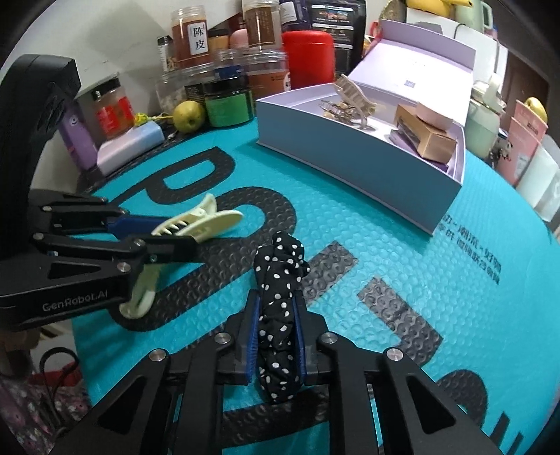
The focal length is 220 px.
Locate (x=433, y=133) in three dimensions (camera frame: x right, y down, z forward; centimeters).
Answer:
(17.2, -11.5, 16.7)

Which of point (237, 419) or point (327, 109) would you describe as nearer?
point (237, 419)

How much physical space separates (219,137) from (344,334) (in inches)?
11.04

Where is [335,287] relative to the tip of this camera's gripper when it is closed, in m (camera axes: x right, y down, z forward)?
(0.037, -0.005, 0.003)

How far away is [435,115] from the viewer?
16.3 cm

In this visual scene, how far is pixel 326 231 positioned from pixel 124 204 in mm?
209

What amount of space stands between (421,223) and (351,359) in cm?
14.9

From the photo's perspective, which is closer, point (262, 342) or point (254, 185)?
point (262, 342)

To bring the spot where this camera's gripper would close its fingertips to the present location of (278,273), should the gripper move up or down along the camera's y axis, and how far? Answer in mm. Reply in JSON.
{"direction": "up", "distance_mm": 18}

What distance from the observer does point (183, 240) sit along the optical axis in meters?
0.136

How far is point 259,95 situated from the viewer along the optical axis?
0.289 m

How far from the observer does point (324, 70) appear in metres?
0.285

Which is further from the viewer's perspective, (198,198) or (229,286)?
(198,198)

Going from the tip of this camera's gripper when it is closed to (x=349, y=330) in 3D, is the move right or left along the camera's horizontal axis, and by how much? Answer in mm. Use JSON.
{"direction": "right", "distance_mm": 43}

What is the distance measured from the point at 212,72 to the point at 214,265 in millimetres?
332

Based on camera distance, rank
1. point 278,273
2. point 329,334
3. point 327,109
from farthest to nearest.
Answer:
point 327,109, point 278,273, point 329,334

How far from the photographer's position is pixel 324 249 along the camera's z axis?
151 mm

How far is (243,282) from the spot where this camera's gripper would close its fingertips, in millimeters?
25

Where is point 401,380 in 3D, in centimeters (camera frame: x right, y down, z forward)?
(4.0, 4.5, 4.8)

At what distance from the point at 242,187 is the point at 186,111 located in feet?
0.622

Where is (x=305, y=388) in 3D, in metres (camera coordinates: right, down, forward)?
(0.016, 0.081, 0.095)

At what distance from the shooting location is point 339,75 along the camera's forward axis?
352mm

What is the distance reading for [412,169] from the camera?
0.448 ft

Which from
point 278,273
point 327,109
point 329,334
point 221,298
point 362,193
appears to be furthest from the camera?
point 327,109

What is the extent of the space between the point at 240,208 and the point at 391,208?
5.26 inches

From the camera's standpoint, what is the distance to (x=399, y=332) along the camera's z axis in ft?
0.360

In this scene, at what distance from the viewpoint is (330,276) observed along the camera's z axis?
13.7 cm
